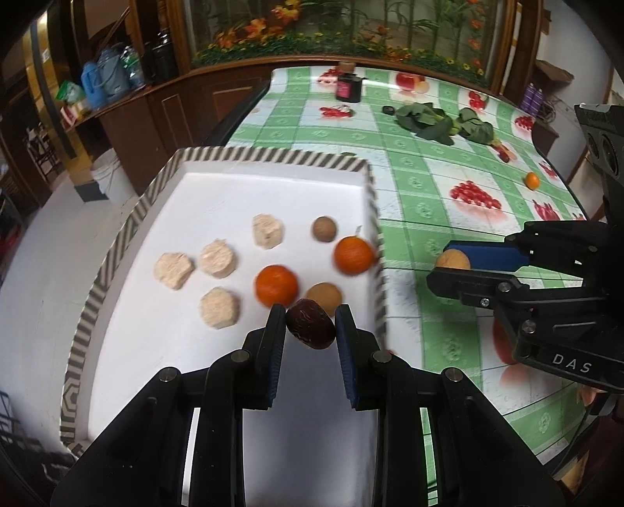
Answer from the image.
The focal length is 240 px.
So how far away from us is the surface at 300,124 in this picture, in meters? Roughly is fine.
0.36 meters, roughly.

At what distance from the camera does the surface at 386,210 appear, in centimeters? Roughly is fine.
25 centimeters.

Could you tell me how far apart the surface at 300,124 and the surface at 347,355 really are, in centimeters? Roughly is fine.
Roughly 38 centimeters in a straight line.

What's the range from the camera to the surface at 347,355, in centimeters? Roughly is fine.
Somewhere near 9 centimeters.

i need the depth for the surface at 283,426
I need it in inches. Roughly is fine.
Around 5 inches.

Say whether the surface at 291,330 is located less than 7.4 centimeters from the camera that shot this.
no

